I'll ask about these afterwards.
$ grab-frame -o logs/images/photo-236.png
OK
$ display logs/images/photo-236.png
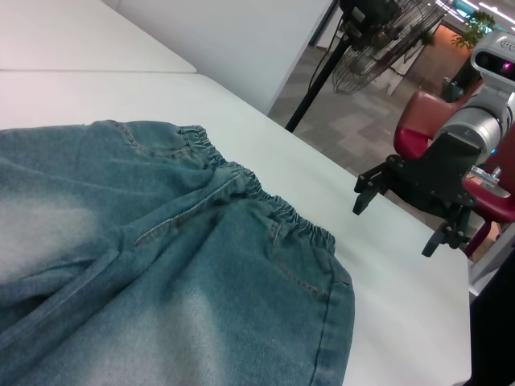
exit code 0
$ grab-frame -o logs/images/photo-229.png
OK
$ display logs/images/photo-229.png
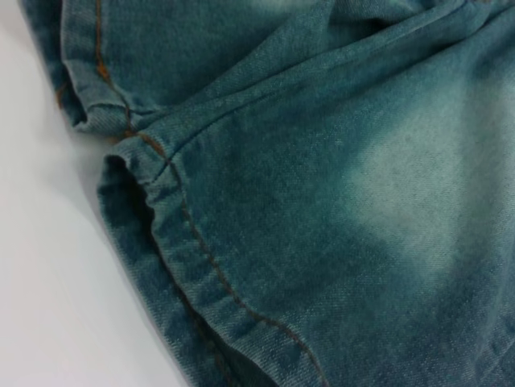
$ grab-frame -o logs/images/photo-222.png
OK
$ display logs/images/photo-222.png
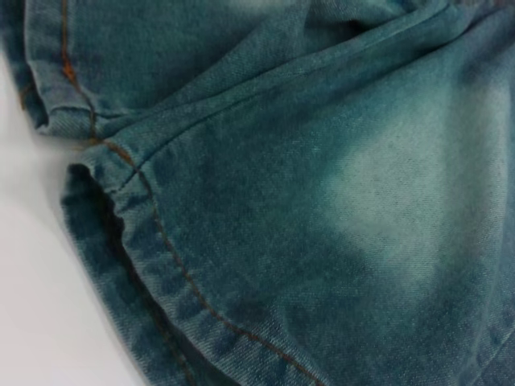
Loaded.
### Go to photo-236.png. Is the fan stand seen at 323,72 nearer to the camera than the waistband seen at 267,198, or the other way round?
waistband

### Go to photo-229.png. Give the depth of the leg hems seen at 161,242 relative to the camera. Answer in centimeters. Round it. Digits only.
18

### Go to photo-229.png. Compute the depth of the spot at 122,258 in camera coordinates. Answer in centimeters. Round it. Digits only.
18

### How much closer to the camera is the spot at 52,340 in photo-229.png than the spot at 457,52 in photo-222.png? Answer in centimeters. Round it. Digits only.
12

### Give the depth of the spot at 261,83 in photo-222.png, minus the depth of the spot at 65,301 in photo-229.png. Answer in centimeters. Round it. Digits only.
5

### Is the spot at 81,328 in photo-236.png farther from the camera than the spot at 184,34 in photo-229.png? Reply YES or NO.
YES

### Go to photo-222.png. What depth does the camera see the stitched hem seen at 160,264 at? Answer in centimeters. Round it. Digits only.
18

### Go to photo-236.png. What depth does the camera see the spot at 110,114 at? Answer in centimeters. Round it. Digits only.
59

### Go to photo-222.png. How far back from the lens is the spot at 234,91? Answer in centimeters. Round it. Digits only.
21

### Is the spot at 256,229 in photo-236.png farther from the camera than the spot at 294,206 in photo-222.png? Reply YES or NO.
YES

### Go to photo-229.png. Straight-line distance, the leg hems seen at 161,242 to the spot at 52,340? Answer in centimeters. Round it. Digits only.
5

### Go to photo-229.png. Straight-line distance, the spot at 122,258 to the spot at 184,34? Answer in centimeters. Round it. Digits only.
11

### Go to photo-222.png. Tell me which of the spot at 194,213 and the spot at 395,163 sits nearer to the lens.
spot at 194,213

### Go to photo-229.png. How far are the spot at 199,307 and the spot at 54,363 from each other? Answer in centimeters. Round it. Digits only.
5

